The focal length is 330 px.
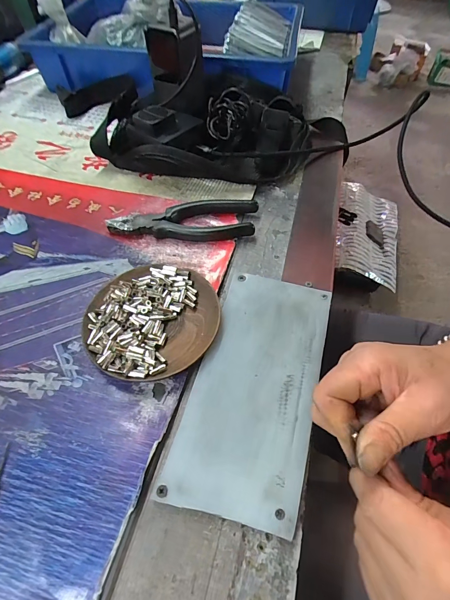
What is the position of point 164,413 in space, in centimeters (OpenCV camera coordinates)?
(-4.6, 8.7, 25.0)

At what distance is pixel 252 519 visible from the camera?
0.680ft

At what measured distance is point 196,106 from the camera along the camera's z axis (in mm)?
449

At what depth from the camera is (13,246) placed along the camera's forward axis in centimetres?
35.5

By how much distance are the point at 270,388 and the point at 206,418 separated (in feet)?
0.18

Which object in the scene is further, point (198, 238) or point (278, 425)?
point (198, 238)

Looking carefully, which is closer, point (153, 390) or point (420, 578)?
point (420, 578)

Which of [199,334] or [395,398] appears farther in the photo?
[199,334]

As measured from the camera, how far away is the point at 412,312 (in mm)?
1074

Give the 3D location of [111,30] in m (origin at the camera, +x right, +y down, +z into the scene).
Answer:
(-0.176, -0.418, 0.507)

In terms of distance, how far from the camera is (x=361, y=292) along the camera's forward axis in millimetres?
1080

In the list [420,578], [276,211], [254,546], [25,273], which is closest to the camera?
[420,578]

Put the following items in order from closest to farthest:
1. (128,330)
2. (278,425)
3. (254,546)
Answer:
(254,546) → (278,425) → (128,330)

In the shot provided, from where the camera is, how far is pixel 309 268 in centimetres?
33.2

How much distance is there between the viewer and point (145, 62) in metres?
0.47

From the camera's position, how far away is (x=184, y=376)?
0.27 metres

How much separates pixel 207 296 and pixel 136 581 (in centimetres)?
20.6

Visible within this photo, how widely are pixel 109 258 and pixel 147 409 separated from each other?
170 millimetres

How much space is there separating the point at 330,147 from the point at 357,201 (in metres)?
0.82

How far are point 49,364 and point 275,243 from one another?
25.0 cm

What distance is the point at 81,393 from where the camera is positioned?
0.862 ft

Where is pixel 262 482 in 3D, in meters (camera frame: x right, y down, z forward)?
(0.025, 0.122, 0.219)

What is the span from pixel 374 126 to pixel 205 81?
166.8 cm
